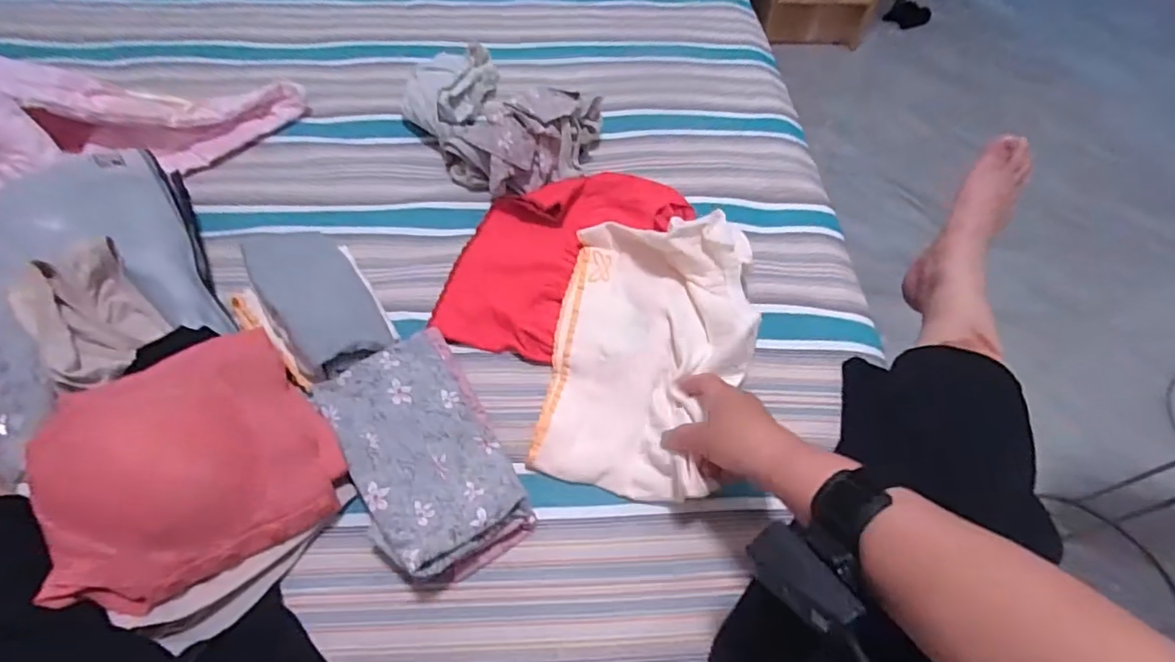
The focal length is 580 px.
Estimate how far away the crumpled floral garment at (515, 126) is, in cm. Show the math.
Endpoints: (408, 79), (587, 159)
Actual size ≈ 25.1 cm
Size in the image = √((587 − 408)² + (159 − 79)²) = 196 px
Depth = focal length × actual size ÷ size in the image = 580 × 25.1 ÷ 196 = 74.3 cm
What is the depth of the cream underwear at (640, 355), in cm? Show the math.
Endpoints: (715, 211), (649, 501)
Actual size ≈ 28.4 cm
Size in the image = √((715 − 649)² + (501 − 211)²) = 297 px
Depth = focal length × actual size ÷ size in the image = 580 × 28.4 ÷ 297 = 55.5 cm
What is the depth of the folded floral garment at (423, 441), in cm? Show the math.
Endpoints: (370, 355), (476, 569)
Actual size ≈ 19.9 cm
Size in the image = √((476 − 370)² + (569 − 355)²) = 239 px
Depth = focal length × actual size ÷ size in the image = 580 × 19.9 ÷ 239 = 48.3 cm
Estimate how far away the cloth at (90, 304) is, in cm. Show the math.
Endpoints: (36, 259), (116, 377)
Actual size ≈ 12.6 cm
Size in the image = √((116 − 36)² + (377 − 259)²) = 143 px
Depth = focal length × actual size ÷ size in the image = 580 × 12.6 ÷ 143 = 51.1 cm
